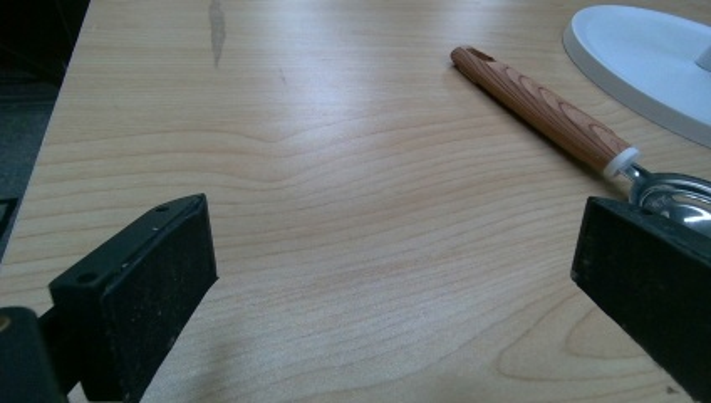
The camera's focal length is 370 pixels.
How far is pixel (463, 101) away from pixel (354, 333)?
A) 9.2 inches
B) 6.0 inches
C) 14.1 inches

B) 6.0 inches

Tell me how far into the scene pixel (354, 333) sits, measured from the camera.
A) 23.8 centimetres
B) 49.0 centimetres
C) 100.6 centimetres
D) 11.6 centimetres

D) 11.6 centimetres

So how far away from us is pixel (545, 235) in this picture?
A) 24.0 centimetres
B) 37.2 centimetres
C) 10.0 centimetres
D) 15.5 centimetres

D) 15.5 centimetres

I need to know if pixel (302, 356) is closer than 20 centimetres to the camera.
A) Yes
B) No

A) Yes

